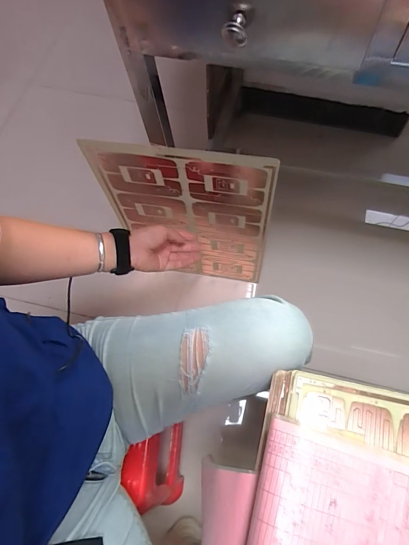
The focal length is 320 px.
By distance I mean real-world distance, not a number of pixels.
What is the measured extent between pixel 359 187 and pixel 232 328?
71.6 centimetres

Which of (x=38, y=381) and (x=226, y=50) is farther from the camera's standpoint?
(x=226, y=50)

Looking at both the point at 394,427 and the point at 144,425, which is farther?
the point at 144,425

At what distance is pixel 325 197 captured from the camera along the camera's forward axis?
922mm

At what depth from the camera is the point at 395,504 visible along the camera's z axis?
0.923 feet

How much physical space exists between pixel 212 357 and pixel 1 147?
170.1 cm

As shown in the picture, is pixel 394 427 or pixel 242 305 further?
pixel 242 305

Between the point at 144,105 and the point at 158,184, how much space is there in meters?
0.151

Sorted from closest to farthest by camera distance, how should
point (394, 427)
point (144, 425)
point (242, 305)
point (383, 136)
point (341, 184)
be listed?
1. point (394, 427)
2. point (242, 305)
3. point (144, 425)
4. point (341, 184)
5. point (383, 136)

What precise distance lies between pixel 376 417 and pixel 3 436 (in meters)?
0.343

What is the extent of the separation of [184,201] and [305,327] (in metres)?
0.366

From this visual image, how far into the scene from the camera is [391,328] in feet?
2.982

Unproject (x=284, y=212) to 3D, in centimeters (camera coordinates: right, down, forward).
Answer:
(24.5, -17.8, 95.2)

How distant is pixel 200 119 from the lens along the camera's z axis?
3.570ft

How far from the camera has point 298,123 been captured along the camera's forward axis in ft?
3.570

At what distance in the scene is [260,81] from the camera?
0.980 metres

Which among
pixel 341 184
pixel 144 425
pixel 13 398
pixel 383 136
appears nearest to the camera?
pixel 13 398

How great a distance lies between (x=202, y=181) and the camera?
588mm

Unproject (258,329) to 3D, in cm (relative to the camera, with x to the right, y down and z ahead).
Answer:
(6.7, 7.0, 37.7)

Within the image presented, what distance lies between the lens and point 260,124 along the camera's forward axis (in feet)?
3.696

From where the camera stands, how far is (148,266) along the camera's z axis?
0.515m

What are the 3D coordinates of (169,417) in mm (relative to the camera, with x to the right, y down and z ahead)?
(-49, 210, 451)

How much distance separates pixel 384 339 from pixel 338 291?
19.5cm
